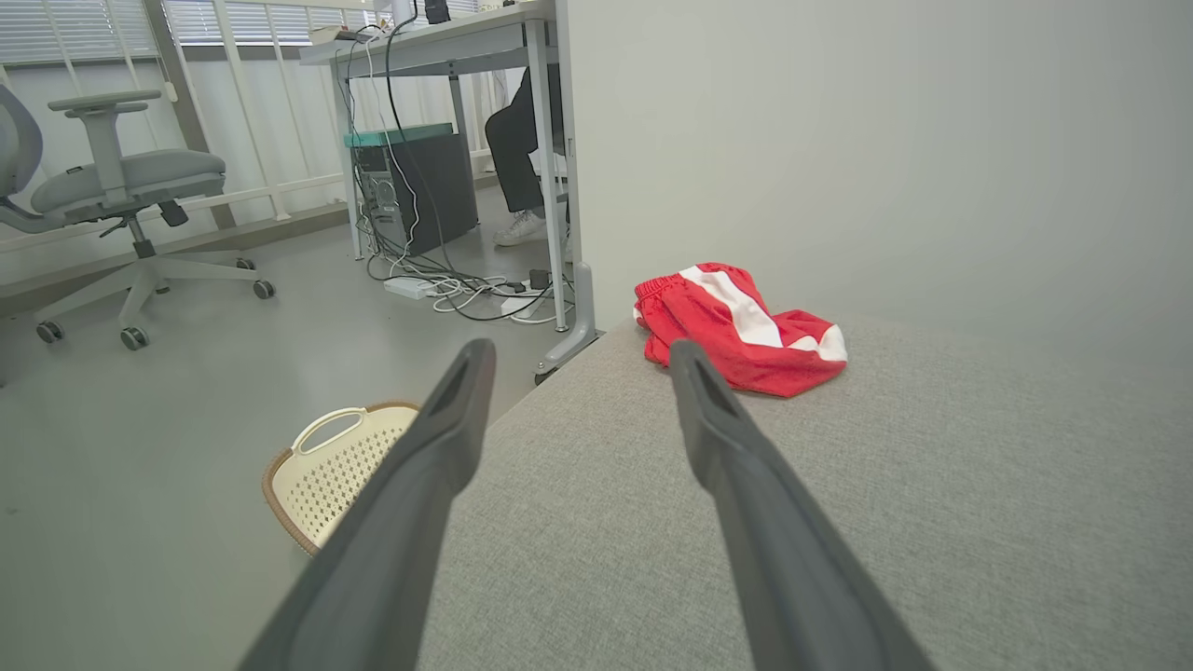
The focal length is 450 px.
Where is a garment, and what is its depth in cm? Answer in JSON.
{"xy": [776, 352], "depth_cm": 34.2}
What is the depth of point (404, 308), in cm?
154.6
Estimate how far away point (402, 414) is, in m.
0.766
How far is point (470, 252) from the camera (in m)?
1.972
